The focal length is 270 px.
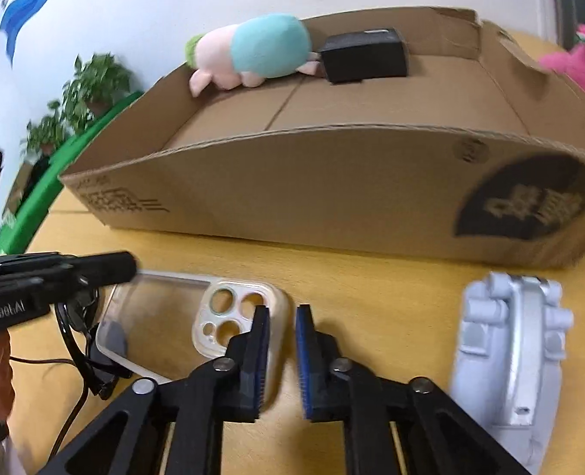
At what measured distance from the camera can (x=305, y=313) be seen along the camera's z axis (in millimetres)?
108

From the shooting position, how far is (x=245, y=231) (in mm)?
162

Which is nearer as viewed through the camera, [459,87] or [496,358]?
[496,358]

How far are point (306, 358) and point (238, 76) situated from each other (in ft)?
1.20

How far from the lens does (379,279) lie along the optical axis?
0.445ft

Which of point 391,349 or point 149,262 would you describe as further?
point 149,262

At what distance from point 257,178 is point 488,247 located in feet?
0.37

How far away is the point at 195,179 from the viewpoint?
0.12 m

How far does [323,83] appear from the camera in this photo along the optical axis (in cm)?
28.6

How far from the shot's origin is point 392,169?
0.278 ft

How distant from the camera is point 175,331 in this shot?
15.2 centimetres

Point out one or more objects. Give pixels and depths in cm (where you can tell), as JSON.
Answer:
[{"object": "plush pig", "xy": [255, 51], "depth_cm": 27.3}, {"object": "black box", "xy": [363, 56], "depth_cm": 23.8}, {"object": "cardboard box", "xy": [325, 198], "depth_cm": 11.1}, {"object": "clear phone case", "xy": [195, 324]}]

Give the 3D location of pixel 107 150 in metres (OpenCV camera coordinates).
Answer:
(-0.217, -0.104, 0.246)

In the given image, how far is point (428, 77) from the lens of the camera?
0.774ft

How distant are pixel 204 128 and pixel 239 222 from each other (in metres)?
0.22

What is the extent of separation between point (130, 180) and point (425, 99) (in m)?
0.26

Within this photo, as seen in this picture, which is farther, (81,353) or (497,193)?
(81,353)

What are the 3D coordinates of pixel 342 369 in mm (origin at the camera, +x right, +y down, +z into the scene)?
(16, 41, 75)
